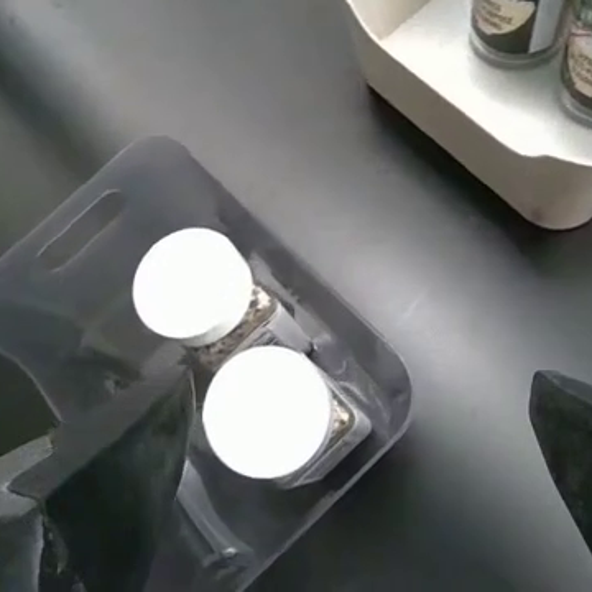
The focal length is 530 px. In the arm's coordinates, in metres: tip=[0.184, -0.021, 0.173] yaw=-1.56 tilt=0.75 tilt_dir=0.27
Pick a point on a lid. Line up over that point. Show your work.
Lid: pixel (268, 403)
Where the gripper would land: (416, 451)
Offset right in the image ≈ -0.043 m
Offset up in the image ≈ 0.008 m
Image right, in the arm's axes = (cos(yaw), sin(yaw)) = (cos(-1.56), sin(-1.56)) = (0.011, -1.000)
Image up, in the arm's axes = (-sin(yaw), cos(yaw)) = (1.000, 0.011)
Move = offset right × image right + offset up × image up = -0.043 × (0.011, -1.000) + 0.008 × (1.000, 0.011) = (0.008, 0.043) m
New position = tip + move = (0.184, -0.021) + (0.008, 0.043) = (0.192, 0.022) m
Distance to move = √(0.008² + 0.043²) = 0.044 m
Lined up to begin with (within 0.02 m)? 0.044 ≥ 0.02, so no
